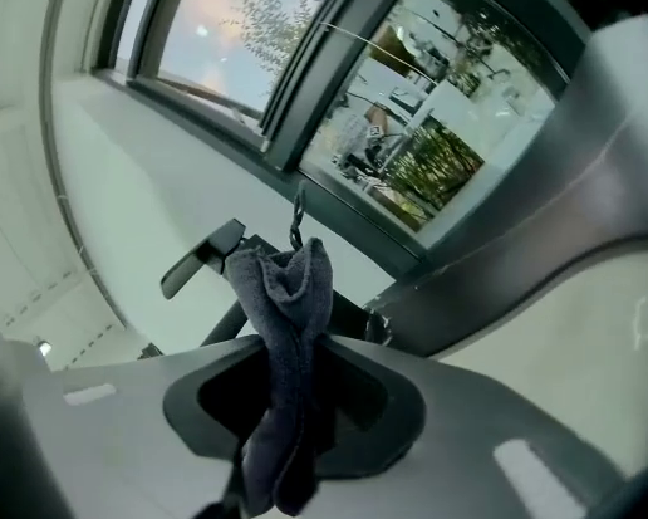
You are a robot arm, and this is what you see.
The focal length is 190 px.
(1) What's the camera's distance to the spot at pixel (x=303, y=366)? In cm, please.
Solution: 9.3 cm from the camera.
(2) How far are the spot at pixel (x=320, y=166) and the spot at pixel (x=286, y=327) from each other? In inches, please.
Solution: Around 21.7 in.
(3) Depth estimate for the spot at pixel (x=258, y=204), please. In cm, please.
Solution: 38.6 cm, roughly.
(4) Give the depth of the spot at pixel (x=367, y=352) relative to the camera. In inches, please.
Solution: Roughly 3.4 in.
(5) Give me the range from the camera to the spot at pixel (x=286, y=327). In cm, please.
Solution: Depth: 9.3 cm.
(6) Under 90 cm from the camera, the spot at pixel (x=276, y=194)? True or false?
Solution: true
